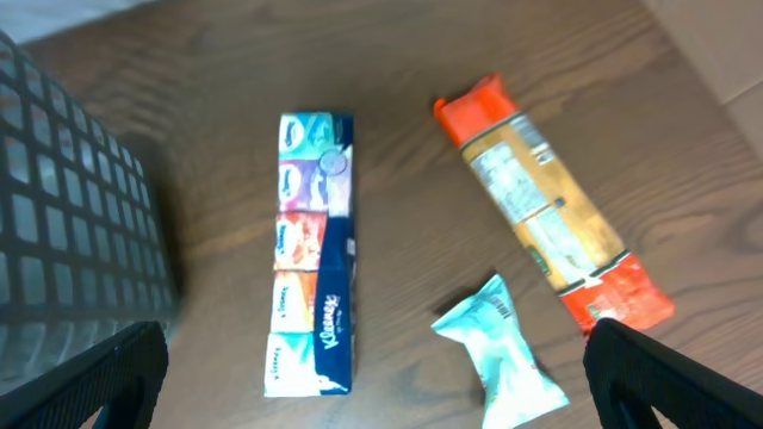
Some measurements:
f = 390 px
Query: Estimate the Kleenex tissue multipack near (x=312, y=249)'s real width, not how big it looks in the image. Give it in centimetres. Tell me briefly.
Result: Width-wise, the Kleenex tissue multipack near (x=312, y=249) comes in at 7.5 cm.
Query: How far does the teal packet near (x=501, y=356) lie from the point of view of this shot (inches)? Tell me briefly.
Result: The estimated depth of the teal packet near (x=501, y=356) from the camera is 13.4 in.
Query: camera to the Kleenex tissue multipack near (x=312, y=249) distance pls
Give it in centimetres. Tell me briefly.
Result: The Kleenex tissue multipack near (x=312, y=249) lies at roughly 35.0 cm from the camera.
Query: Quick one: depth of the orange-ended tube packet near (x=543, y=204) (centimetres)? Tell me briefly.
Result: The range from the camera to the orange-ended tube packet near (x=543, y=204) is 39.1 cm.
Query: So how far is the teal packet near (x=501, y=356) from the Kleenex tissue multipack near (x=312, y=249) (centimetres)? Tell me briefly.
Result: Straight-line distance, the teal packet near (x=501, y=356) to the Kleenex tissue multipack near (x=312, y=249): 19.2 cm.
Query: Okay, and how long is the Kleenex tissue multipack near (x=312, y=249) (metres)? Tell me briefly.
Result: From one end to the other, the Kleenex tissue multipack near (x=312, y=249) is roughly 0.264 m.
